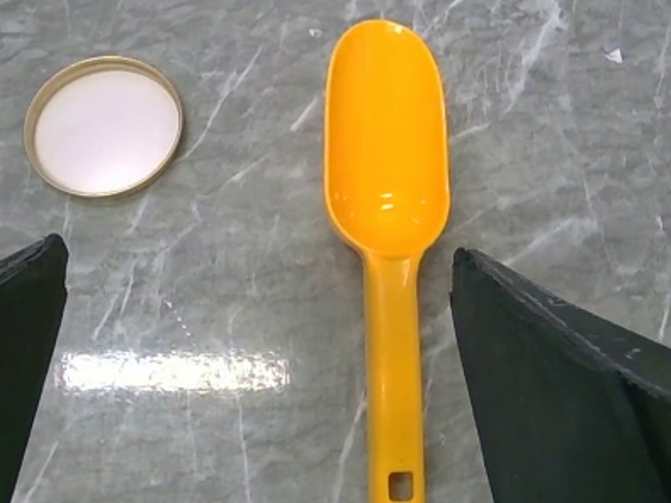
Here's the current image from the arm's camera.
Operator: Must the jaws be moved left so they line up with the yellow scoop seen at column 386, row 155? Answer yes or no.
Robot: No.
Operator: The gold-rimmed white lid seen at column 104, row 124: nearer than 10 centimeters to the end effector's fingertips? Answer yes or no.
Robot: No.
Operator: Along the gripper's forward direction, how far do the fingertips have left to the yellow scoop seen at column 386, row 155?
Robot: About 5.5 inches.
